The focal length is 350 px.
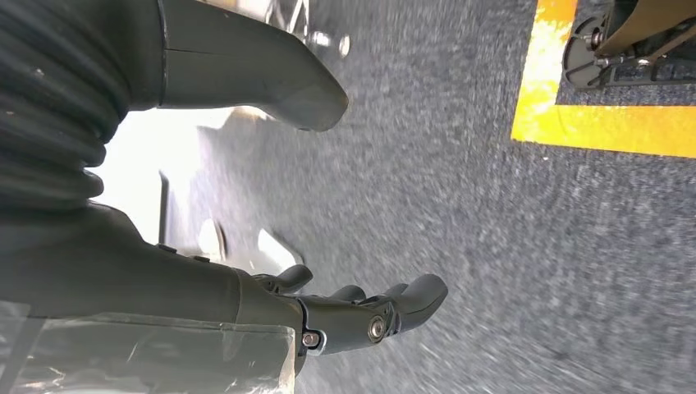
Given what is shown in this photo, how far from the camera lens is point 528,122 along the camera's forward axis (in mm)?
521

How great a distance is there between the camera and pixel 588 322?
458 millimetres

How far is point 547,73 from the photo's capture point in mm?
500

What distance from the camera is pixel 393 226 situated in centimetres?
74.8

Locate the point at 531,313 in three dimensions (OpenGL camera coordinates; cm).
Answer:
(27.3, -16.6, -51.9)

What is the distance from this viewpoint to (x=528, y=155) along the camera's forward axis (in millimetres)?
521

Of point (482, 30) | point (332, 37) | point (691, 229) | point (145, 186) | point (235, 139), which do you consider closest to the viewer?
point (691, 229)

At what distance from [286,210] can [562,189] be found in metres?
0.823

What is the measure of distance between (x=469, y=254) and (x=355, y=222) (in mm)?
315

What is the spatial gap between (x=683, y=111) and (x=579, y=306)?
260 millimetres

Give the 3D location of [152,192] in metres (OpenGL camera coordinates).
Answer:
(-1.307, 0.062, -2.362)

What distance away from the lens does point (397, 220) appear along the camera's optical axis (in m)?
0.739

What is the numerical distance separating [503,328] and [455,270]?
0.393ft

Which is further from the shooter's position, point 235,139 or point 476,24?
point 235,139

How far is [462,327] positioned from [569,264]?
215 mm

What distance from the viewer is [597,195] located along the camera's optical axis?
1.479ft

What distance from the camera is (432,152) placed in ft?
2.180

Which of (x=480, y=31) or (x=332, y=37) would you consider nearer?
(x=480, y=31)

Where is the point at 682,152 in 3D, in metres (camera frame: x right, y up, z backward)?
(0.371, 0.055, -0.387)

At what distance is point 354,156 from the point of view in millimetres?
853

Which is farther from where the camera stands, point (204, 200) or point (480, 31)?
point (204, 200)

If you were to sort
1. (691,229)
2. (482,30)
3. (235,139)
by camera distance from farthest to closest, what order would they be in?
(235,139) > (482,30) > (691,229)

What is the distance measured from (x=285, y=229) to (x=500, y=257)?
2.400 feet
